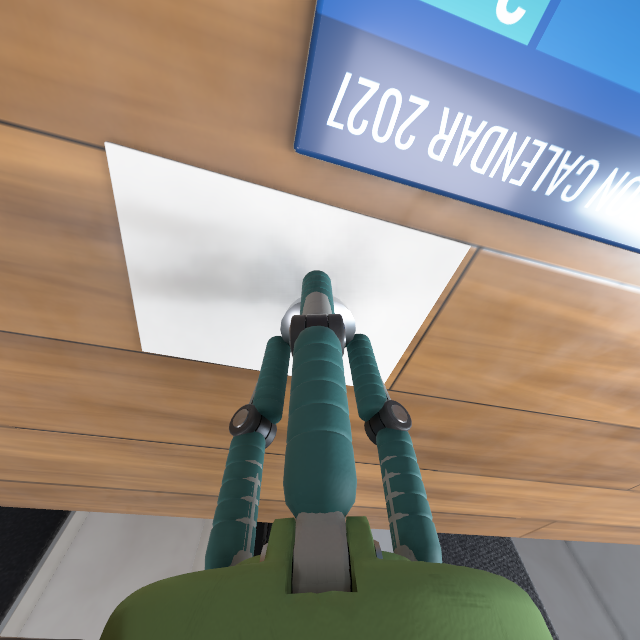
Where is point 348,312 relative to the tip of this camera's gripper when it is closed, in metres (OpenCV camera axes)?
(0.015, -0.013, -0.001)

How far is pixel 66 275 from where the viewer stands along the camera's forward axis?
16.7cm

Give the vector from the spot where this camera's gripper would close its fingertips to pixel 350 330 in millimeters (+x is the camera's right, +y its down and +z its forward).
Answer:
(17, -4, 4)

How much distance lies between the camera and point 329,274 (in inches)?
6.54

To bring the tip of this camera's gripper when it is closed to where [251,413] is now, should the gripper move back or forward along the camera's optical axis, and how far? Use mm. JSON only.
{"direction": "back", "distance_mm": 26}

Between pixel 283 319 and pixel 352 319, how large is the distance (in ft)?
0.12

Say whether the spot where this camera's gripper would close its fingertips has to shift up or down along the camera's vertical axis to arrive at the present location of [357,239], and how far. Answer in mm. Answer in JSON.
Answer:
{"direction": "up", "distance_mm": 57}

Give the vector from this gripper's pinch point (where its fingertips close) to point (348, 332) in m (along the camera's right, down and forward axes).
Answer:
(0.016, -0.003, 0.004)

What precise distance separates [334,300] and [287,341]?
0.114 ft

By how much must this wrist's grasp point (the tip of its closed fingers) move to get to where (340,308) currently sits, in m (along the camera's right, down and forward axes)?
(0.011, -0.015, -0.004)

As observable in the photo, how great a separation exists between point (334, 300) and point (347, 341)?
0.03 meters

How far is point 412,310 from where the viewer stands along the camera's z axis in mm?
184

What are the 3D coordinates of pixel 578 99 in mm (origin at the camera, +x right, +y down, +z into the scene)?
(110, -94, 111)

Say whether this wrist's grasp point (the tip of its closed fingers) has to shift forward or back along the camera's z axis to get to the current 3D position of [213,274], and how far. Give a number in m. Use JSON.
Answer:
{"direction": "forward", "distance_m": 0.032}

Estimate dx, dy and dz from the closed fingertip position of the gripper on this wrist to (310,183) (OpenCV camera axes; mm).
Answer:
(-4, -82, 5)

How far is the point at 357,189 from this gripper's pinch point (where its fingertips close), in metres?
0.08

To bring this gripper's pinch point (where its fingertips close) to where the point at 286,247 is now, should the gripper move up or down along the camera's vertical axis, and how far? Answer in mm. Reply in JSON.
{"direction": "up", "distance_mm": 53}

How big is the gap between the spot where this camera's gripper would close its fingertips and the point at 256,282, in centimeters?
6.4

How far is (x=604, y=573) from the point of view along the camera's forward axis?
194.6 cm

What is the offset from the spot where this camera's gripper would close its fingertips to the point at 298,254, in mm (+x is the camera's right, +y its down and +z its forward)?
(-12, -49, 25)
